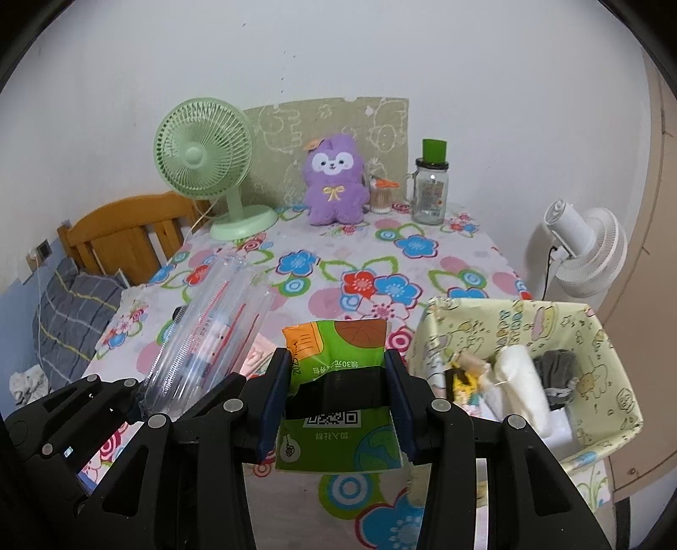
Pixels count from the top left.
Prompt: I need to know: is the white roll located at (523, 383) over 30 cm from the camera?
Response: no

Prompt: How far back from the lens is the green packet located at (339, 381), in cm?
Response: 10.3 cm

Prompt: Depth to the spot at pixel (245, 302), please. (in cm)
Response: 13.3 cm

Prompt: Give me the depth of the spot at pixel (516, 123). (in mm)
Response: 461 mm

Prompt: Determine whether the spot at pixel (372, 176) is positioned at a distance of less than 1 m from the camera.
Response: yes

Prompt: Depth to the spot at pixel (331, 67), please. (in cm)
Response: 44.5 cm

